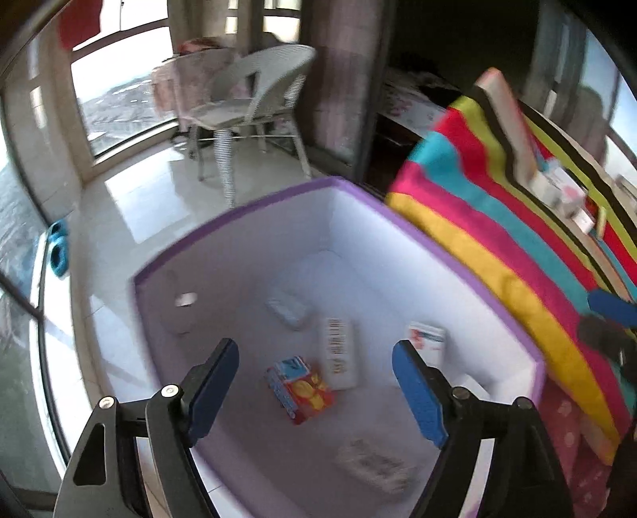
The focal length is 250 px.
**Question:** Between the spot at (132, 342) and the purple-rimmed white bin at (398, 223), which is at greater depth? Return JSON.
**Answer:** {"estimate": "spot at (132, 342)"}

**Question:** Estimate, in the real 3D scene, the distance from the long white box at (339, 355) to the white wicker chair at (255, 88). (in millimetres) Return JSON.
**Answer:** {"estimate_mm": 1445}

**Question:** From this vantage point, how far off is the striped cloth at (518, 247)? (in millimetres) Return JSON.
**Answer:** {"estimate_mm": 167}

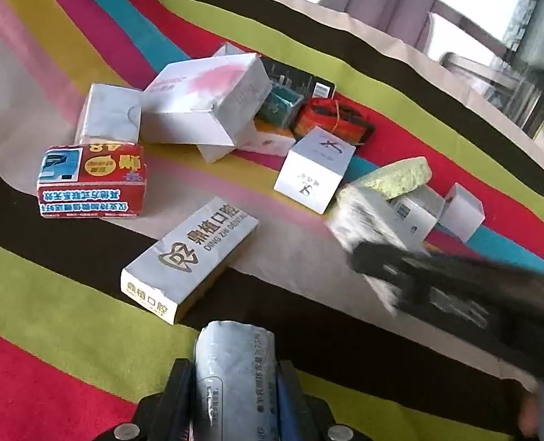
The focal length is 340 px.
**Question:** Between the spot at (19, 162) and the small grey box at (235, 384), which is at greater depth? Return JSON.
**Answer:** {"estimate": "spot at (19, 162)"}

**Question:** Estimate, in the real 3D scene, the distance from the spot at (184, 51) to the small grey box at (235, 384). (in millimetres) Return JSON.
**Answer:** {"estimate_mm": 334}

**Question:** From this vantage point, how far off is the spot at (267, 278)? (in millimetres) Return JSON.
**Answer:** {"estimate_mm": 176}

